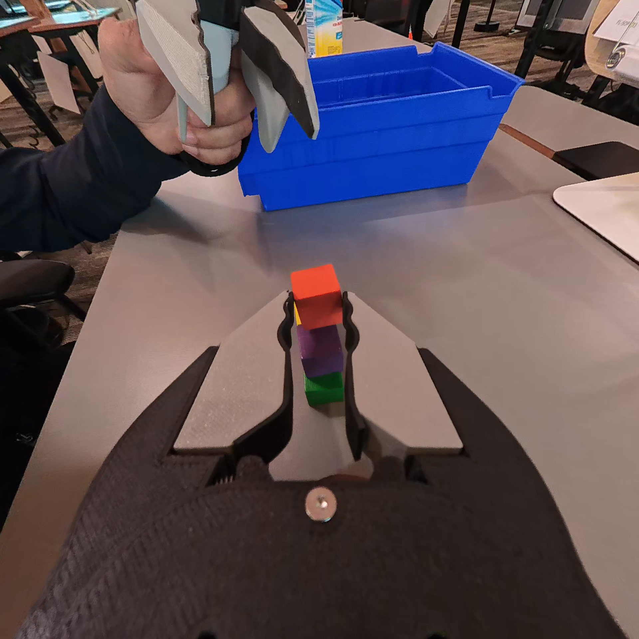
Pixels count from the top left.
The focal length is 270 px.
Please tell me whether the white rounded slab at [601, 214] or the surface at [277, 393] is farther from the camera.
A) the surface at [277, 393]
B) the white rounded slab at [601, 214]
B)
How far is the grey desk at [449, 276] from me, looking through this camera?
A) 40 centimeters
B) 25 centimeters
B)
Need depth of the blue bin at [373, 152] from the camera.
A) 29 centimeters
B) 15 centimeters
A)
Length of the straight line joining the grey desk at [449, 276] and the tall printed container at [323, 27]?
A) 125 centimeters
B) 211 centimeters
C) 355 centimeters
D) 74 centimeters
D)
